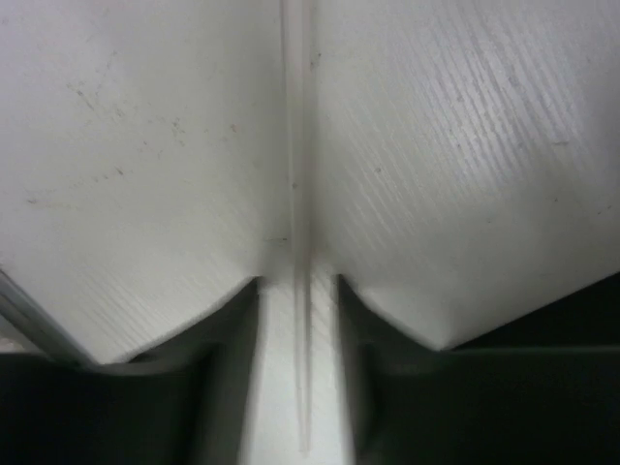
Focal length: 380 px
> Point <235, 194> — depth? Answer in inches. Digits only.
5.5
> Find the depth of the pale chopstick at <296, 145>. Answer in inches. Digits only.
5.2
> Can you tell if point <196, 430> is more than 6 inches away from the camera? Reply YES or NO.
NO
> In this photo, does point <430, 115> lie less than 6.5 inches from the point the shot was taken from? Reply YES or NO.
YES
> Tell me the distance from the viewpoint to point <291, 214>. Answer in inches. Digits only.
5.6
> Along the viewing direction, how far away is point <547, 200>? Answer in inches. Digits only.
5.1
